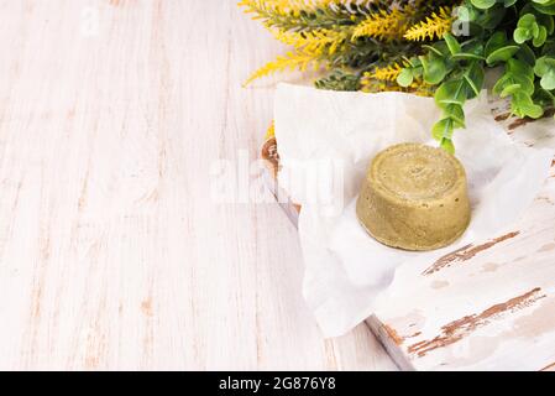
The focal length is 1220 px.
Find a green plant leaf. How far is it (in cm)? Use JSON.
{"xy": [502, 55], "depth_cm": 74.0}
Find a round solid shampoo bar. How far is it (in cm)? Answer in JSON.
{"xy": [414, 198], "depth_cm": 69.9}
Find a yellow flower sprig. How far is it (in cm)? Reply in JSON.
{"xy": [286, 64], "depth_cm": 82.8}
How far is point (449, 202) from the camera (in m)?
0.694
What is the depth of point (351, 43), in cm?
83.6
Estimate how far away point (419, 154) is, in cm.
72.0
